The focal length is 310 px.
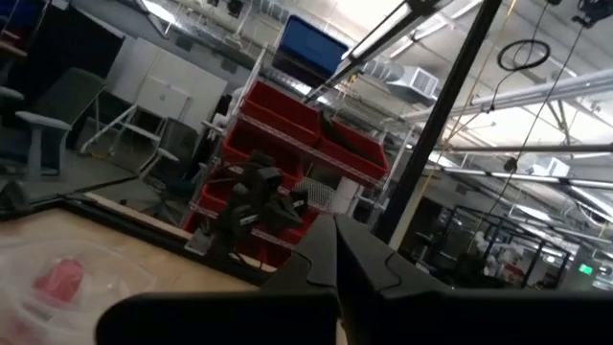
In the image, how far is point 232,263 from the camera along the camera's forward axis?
76.1 cm

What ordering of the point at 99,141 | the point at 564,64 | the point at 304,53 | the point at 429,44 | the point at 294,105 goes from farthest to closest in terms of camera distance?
1. the point at 99,141
2. the point at 429,44
3. the point at 564,64
4. the point at 294,105
5. the point at 304,53

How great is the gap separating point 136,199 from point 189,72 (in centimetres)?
226.7

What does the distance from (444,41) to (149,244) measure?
3668 millimetres

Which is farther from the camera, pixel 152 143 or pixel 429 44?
pixel 152 143

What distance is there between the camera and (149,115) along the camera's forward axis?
14.597 ft

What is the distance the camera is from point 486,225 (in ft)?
13.98

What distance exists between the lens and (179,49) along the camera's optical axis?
4.53 metres

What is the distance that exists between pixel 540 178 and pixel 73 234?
16.394 ft

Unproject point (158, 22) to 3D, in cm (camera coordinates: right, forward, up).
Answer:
(-217.6, 444.2, 221.0)

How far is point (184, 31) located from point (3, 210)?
474.0cm

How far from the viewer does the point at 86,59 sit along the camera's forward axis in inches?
109.86

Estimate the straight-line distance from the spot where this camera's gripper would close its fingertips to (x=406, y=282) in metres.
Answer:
0.05

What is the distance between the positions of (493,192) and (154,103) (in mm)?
5136

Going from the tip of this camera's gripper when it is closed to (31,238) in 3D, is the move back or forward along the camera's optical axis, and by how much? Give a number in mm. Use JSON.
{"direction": "forward", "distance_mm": 374}

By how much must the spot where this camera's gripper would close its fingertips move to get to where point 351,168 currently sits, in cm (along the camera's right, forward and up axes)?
(32.6, 231.9, 7.5)

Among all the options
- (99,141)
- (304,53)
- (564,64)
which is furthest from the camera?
(99,141)

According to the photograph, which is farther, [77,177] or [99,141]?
[99,141]

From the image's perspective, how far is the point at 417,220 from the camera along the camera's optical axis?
14.547ft

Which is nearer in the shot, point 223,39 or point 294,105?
point 294,105

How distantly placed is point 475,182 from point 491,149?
0.58 meters

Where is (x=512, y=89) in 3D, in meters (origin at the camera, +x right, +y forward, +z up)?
(2.194, 3.304, 0.923)

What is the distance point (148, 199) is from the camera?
3.29 m

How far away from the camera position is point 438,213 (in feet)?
14.54

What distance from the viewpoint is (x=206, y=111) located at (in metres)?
4.56

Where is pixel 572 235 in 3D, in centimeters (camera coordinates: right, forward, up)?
(378.0, 440.0, -86.0)

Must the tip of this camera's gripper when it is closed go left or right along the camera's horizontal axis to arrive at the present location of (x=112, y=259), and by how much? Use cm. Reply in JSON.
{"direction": "left", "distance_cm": 35.0}
